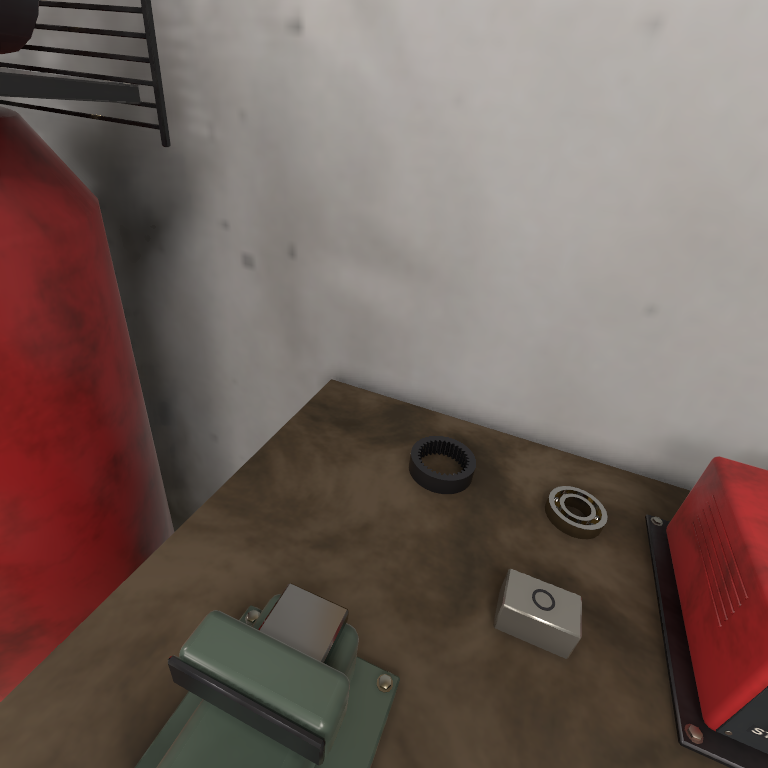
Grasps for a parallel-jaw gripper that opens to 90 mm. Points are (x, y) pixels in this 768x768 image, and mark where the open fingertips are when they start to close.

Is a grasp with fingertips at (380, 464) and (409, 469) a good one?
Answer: No

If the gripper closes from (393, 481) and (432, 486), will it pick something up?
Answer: No

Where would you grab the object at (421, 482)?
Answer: [[401, 457], [430, 462]]

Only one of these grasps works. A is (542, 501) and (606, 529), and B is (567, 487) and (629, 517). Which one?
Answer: A

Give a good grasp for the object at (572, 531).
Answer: [[543, 498], [606, 531]]

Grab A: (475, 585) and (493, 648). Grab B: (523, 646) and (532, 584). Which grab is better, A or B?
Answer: B

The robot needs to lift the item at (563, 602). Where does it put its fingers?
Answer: [[500, 572], [525, 651]]

